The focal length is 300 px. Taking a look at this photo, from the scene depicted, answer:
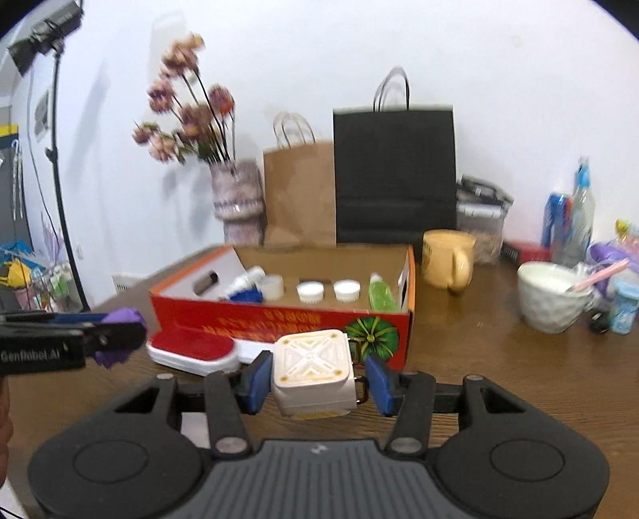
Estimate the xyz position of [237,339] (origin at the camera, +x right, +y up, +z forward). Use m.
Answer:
(-0.097, -0.060, 0.335)

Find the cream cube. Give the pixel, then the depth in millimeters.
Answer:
[313, 369], 134 millimeters

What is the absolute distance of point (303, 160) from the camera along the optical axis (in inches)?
26.08

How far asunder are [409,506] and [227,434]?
0.138ft

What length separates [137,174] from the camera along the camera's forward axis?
0.935m

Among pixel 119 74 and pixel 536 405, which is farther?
pixel 119 74

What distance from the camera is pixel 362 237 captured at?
631mm

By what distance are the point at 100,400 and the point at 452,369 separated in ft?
1.318

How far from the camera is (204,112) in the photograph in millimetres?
550

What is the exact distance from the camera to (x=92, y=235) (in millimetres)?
1195

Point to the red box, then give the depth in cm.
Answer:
(280,315), 30.2 cm

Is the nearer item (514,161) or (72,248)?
(514,161)

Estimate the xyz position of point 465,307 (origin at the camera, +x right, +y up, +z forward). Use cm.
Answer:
(21.8, -3.0, 41.1)

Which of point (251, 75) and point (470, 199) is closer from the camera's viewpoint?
point (470, 199)

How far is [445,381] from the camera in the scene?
0.274 metres

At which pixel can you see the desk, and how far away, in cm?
(499, 359), 29.1 cm

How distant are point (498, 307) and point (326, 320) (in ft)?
0.948

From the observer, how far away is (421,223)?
571 mm

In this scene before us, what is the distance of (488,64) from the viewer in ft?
1.494

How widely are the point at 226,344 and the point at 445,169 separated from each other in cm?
49.7
